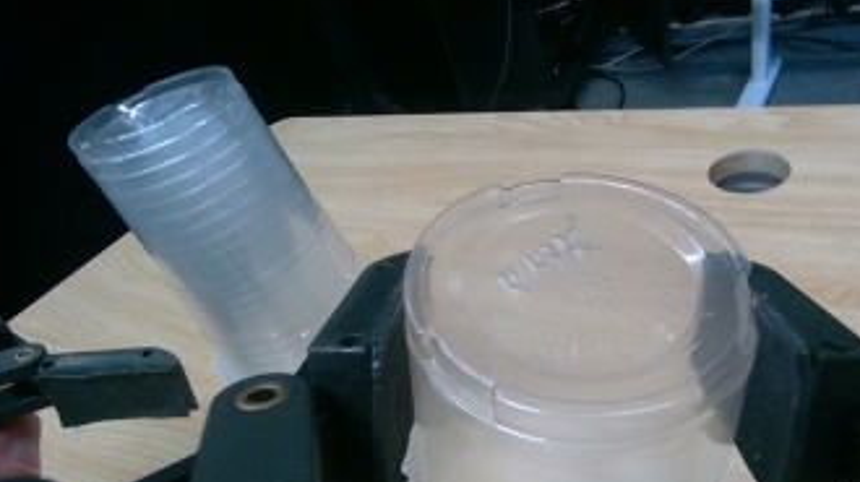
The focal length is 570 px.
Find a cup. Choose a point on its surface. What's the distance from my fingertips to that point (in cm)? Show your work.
Where the fingertips would meet: at (552, 303), depth ~ 11.2 cm
Cup: at (181, 155), depth ~ 15.7 cm
Forward = object depth - fingertip depth = 15.7 - 11.2 = 4.5 cm
Right of the fingertips ~ -10.0 cm
Down from the fingertips ~ -3.9 cm
Total distance = sqrt(forward**2 + right**2 + down**2) = sqrt(4.5**2 + (-10.0)**2 + (-3.9)**2) = 11.6 cm
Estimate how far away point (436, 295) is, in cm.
8.5
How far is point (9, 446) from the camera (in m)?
0.18
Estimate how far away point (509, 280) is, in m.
0.09
